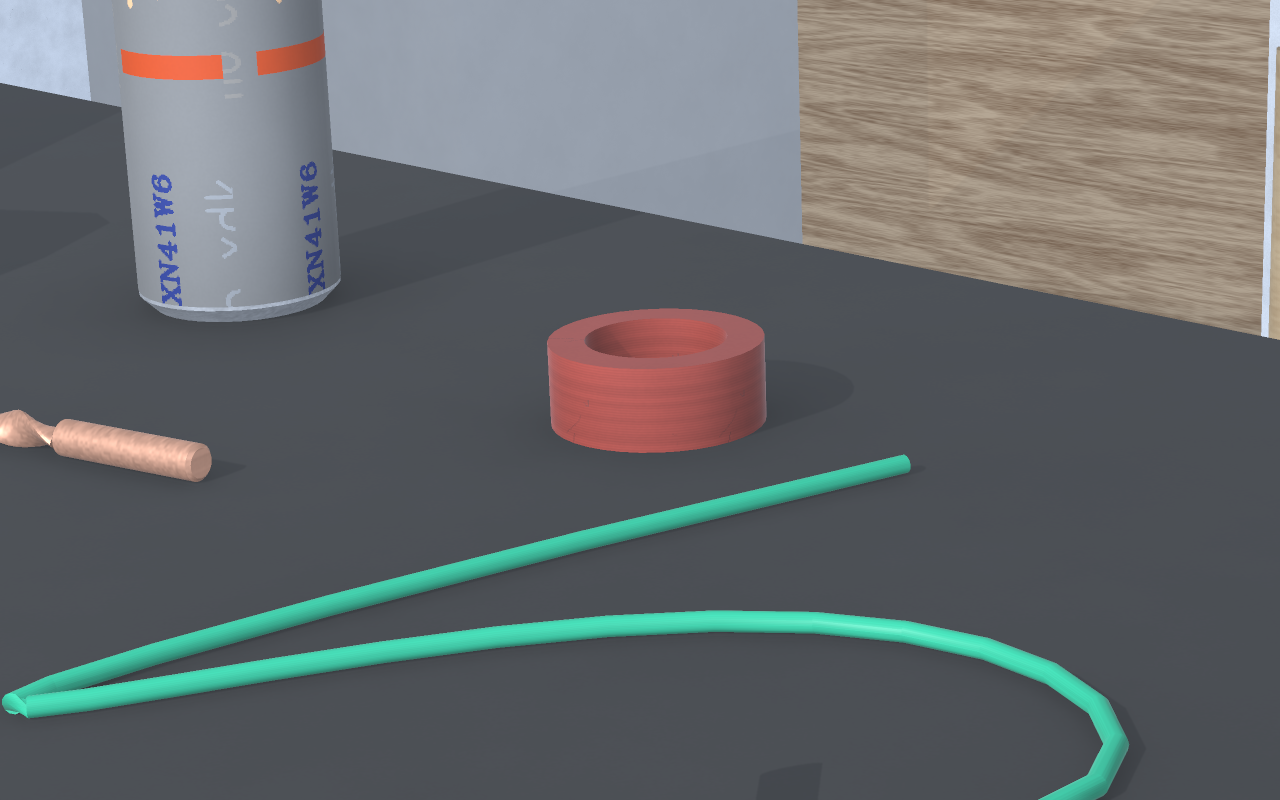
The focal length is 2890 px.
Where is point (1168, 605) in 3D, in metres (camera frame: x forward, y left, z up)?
(0.530, -0.097, -0.038)

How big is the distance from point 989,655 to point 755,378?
144 mm

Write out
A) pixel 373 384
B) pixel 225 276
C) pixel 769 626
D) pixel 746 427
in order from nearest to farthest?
1. pixel 769 626
2. pixel 746 427
3. pixel 373 384
4. pixel 225 276

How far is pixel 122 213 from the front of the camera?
0.864 metres

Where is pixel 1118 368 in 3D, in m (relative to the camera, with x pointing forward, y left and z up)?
(0.674, -0.112, 0.007)

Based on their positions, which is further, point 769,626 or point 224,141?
point 224,141

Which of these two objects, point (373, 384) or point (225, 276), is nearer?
point (373, 384)

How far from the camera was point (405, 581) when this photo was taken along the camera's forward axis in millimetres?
547

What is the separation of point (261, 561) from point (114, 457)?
0.233 ft

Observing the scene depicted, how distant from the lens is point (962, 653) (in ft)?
1.670

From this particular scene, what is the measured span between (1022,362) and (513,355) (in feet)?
0.404

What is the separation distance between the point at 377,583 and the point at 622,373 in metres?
0.099

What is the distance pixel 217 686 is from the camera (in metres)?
0.507

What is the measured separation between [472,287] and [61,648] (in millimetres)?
255

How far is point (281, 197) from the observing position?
73.3cm

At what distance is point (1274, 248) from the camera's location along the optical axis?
154.0cm

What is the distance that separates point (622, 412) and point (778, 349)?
8.4cm

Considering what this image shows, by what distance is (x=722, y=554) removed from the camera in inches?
22.22

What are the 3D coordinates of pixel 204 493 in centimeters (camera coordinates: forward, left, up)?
(61.2, 9.2, -2.0)

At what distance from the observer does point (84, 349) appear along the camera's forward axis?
72.2cm

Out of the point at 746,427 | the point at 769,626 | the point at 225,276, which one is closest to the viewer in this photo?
the point at 769,626

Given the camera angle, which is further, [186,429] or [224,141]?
[224,141]

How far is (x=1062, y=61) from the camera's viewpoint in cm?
400.3
